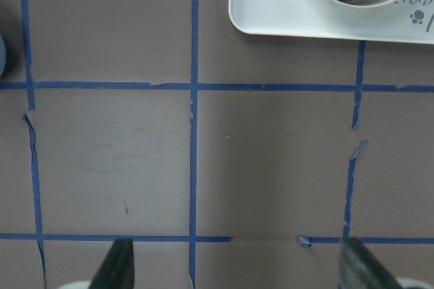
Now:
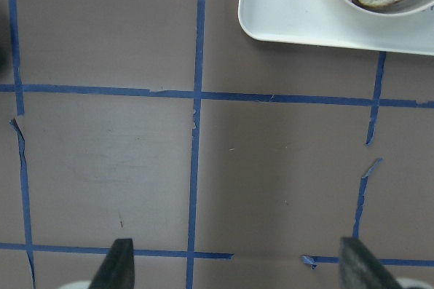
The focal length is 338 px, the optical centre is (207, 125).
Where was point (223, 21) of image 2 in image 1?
[215, 18]
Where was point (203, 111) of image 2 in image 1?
[200, 101]
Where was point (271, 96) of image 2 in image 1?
[262, 85]
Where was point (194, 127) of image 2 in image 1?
[191, 117]
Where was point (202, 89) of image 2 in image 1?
[198, 81]
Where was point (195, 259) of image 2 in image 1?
[197, 243]
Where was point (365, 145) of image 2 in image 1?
[351, 128]
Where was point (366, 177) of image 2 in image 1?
[354, 159]
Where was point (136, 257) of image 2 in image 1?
[141, 244]
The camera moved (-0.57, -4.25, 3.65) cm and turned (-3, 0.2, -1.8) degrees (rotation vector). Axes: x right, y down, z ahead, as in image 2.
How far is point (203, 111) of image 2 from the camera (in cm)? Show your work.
Same point in image 1: (200, 101)
Lens distortion: small
With the camera's turn undone = (200, 101) rotated by (3, -0.2, 1.8) degrees = (200, 83)
Parallax in y = 83 − 111 = -28 px
Pixels from centre = 83 − 125 = -42 px
Depth = (focal length × move down − pixels from centre × move ahead) / parallax = (338 × (-4.25) − (-42) × 3.65) / (-28) = (-1436.5 − (-153.3)) / (-28) = -1283.2 / (-28) = 45.8 cm
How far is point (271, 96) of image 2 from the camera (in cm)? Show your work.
Same point in image 1: (262, 85)
Lens distortion: small
With the camera's turn undone = (262, 85) rotated by (3, -0.2, 1.8) degrees = (263, 69)
Parallax in y = 69 − 96 = -27 px
Pixels from centre = 69 − 125 = -56 px
Depth = (focal length × move down − pixels from centre × move ahead) / parallax = (338 × (-4.25) − (-56) × 3.65) / (-27) = (-1436.5 − (-204.4)) / (-27) = -1232.1 / (-27) = 45.6 cm
